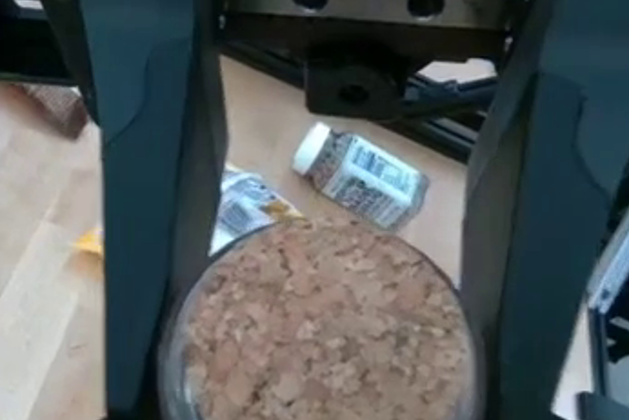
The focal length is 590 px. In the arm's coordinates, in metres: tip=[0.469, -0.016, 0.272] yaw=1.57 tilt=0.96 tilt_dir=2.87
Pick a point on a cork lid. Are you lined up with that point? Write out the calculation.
Cork lid: at (329, 357)
Spot straight below the gripper: (309, 390)
Error right in the image: about -0.019 m, after correcting for the viewing angle (in raw pixels, the point is right of the landing spot)
Error up in the image: about -0.016 m, after correcting for the viewing angle (in raw pixels, the point is above the landing spot)
Image right, in the arm's axes = (cos(yaw), sin(yaw)) = (cos(1.57), sin(1.57)) = (0.001, 1.000)
Image up, in the arm's axes = (-sin(yaw), cos(yaw)) = (-1.000, 0.001)
Move = error right * image right + error up * image up = -0.019 * (0.001, 1.000) + (-0.016) * (-1.000, 0.001) = (0.016, -0.019) m
New position = tip + move = (0.469, -0.016) + (0.016, -0.019) = (0.485, -0.035) m
Distance to move = sqrt(0.016^2 + (-0.019)^2) = 0.025 m
Lined up (within 0.02 m)? 0.025 >= 0.02, so no
